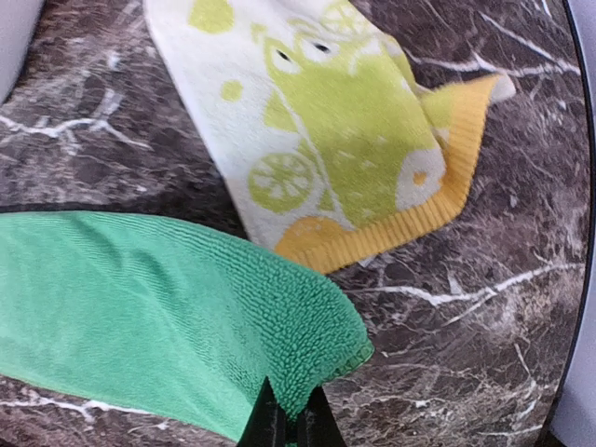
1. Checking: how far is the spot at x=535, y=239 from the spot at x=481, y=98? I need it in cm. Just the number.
12.9
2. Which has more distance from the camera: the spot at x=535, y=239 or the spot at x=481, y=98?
spot at x=535, y=239
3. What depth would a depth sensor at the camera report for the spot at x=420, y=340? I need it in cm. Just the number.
19.7
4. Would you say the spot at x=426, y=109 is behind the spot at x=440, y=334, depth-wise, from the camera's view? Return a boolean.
false
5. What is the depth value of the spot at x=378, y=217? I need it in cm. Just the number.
17.9
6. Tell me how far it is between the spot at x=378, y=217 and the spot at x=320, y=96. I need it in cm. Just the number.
7.8
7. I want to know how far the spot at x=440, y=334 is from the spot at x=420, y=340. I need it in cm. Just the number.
1.6
